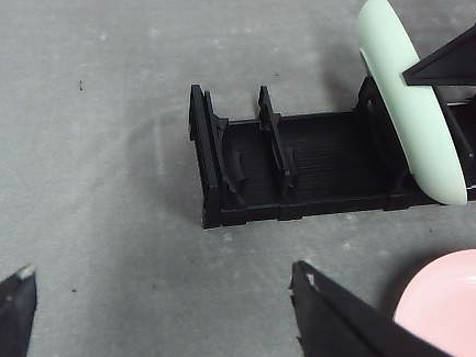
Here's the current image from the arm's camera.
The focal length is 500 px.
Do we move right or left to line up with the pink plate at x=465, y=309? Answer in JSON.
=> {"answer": "right"}
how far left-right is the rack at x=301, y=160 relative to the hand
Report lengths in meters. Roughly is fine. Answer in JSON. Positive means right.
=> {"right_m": 0.14}
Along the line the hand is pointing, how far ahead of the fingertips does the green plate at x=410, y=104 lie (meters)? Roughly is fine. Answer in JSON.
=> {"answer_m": 0.25}
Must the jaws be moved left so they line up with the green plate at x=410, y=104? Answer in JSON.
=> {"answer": false}
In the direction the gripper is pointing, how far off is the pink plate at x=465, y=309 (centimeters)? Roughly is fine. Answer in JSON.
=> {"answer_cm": 26}
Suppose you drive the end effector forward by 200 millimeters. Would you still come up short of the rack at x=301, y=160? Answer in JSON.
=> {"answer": true}
